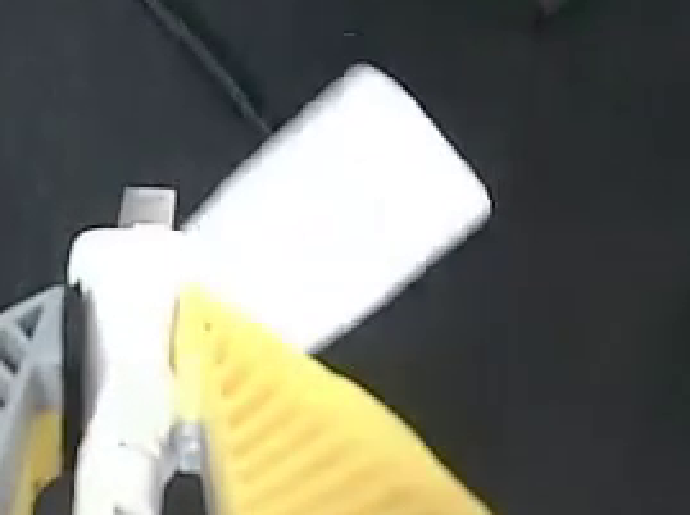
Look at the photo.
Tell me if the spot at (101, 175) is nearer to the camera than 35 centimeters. Yes.
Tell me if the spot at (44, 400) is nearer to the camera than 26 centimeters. Yes.
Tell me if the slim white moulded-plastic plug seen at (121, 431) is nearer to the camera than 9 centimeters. No.
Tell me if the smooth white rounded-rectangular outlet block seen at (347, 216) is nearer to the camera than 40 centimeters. Yes.
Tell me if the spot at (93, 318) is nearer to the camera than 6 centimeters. No.
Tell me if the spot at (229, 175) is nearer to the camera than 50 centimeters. Yes.
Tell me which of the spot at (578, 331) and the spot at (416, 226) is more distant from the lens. The spot at (578, 331).
